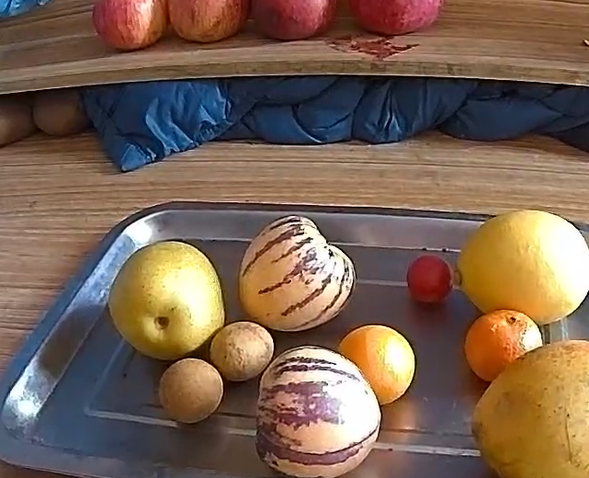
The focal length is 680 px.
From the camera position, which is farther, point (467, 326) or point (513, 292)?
point (467, 326)

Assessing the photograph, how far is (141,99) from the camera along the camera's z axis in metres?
0.52

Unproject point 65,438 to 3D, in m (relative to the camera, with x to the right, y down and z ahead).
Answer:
(-0.105, 0.086, 0.289)

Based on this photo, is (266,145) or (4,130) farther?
(4,130)

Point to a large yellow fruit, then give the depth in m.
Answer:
[561,417], 0.210 m

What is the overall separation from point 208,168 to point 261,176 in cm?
4.4

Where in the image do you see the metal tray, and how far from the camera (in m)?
(46, 387), 0.315 m

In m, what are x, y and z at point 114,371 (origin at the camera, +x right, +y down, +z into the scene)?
(-0.089, 0.062, 0.323)

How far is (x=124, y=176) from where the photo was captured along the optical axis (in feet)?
1.65

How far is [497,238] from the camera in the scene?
302 millimetres

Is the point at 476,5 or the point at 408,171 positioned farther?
the point at 476,5

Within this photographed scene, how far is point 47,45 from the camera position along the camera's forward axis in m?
0.61

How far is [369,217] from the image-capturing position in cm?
38.9

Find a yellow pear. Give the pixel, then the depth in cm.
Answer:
[165, 298], 29.3 cm

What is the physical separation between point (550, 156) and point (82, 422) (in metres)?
0.36

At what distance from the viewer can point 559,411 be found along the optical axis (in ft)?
0.69

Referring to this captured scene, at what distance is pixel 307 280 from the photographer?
0.31 meters

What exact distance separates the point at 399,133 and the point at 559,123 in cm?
11.9

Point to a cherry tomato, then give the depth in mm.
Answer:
(429, 278), 335 mm

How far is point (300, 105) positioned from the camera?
510 millimetres

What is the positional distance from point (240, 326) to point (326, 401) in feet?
0.27

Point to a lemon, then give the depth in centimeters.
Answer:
(524, 266), 29.3 centimeters
